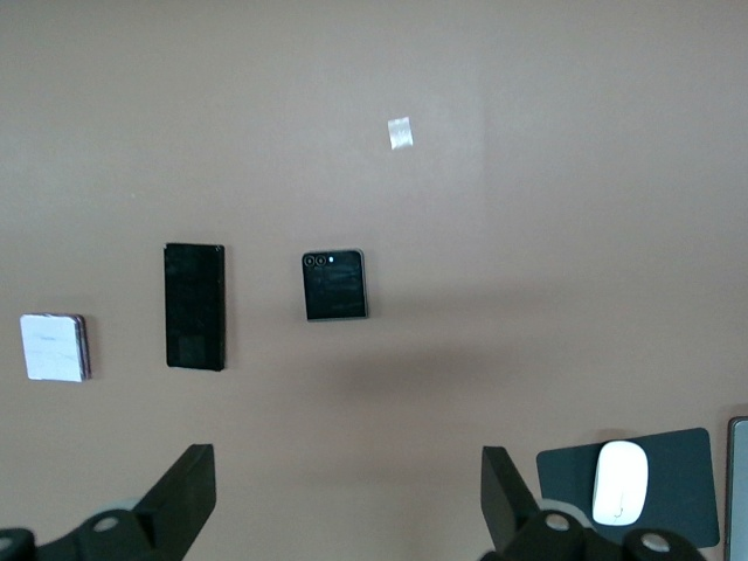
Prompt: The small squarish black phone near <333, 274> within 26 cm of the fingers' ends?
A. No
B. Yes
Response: A. No

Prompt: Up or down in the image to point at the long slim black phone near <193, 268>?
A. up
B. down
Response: A. up

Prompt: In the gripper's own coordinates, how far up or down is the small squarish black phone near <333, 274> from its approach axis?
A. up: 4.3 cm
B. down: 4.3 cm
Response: A. up: 4.3 cm

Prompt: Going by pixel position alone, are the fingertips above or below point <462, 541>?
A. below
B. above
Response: B. above

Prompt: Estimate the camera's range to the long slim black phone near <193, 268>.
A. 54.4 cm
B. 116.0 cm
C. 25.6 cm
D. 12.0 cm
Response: A. 54.4 cm

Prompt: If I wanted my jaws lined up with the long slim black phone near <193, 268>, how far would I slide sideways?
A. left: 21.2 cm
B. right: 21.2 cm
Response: A. left: 21.2 cm

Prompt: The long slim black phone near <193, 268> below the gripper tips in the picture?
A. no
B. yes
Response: A. no

